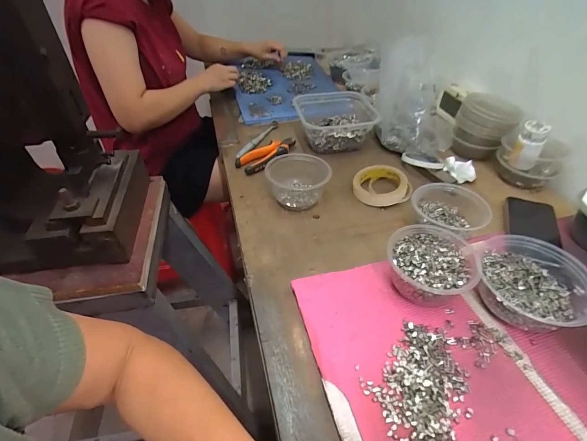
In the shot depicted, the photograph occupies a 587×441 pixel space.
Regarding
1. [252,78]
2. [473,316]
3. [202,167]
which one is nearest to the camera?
[473,316]

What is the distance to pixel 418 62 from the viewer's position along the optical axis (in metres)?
0.725

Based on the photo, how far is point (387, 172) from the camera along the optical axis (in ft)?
2.103

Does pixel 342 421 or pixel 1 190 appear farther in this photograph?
pixel 1 190

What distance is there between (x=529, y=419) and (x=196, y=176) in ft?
3.409

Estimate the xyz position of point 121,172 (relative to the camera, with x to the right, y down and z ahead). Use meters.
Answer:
(-0.308, -0.087, 0.601)

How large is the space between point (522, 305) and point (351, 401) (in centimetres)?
22.9

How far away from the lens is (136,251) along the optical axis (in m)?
0.578

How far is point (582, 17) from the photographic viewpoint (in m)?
0.509

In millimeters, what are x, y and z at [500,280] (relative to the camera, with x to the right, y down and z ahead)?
(263, 76, 413)

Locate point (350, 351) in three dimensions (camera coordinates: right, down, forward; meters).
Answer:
(0.068, 0.156, 0.393)

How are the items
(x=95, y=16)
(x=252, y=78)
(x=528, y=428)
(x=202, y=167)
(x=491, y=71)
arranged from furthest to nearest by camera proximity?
(x=202, y=167)
(x=252, y=78)
(x=491, y=71)
(x=95, y=16)
(x=528, y=428)

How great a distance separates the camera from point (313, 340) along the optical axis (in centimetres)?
41.0

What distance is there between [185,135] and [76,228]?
0.631m

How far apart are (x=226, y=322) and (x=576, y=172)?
1060 mm

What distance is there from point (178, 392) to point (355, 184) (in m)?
0.452

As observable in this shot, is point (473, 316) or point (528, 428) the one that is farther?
point (473, 316)

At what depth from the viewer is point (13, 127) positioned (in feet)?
1.362

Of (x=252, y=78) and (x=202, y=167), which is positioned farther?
(x=202, y=167)

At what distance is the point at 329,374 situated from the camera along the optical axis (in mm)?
376

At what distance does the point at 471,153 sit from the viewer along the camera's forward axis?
70.6cm

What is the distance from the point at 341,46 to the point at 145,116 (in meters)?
0.701

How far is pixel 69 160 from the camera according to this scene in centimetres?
51.9
